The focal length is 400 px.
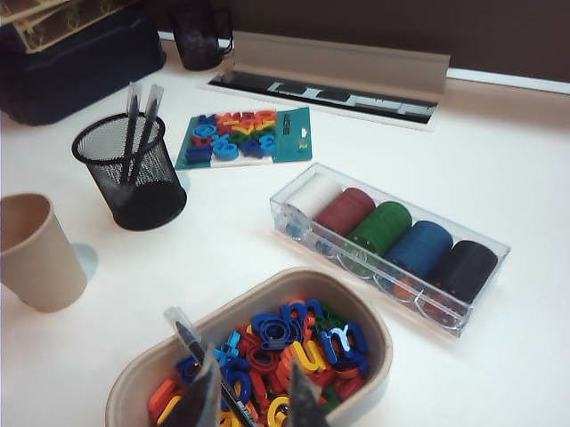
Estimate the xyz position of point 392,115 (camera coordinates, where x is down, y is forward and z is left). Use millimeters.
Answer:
(-136, 570, -143)

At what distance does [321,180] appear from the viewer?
0.42 meters

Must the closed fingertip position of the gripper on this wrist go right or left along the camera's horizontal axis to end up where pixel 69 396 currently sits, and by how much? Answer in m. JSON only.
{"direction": "left", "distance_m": 0.162}

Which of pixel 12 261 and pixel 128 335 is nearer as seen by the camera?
pixel 12 261

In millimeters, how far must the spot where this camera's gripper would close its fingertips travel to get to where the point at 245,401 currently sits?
194

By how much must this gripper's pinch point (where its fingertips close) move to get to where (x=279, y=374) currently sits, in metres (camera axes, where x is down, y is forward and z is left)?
(0.077, 0.190, -0.001)

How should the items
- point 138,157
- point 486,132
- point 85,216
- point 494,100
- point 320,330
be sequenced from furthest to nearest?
point 494,100 > point 486,132 > point 85,216 > point 138,157 > point 320,330

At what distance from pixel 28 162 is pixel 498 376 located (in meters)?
0.61

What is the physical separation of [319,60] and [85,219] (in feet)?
1.40

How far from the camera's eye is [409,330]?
0.33 metres

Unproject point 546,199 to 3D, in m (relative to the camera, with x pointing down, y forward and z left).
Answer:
(-0.013, 0.426, -0.268)

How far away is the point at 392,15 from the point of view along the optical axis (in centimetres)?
59.6

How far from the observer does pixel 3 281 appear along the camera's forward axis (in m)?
0.34

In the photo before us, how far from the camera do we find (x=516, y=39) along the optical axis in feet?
1.78

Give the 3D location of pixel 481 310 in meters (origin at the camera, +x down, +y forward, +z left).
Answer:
(0.082, 0.340, -0.160)

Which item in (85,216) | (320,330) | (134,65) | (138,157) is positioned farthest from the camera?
(134,65)

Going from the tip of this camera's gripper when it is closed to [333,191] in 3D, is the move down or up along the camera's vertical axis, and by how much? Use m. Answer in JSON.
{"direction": "up", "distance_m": 0.058}

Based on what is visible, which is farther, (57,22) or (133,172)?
(57,22)

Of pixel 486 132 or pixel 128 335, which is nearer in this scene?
pixel 128 335

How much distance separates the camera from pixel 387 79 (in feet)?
2.04

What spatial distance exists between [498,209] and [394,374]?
0.22m

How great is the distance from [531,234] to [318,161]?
0.801 ft

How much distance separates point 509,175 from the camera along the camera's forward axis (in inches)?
18.03

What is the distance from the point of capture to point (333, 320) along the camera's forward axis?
0.32 metres

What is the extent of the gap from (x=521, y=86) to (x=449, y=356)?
0.46m

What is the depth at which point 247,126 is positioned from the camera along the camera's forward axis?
0.56 metres

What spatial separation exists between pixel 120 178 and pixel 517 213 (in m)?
0.40
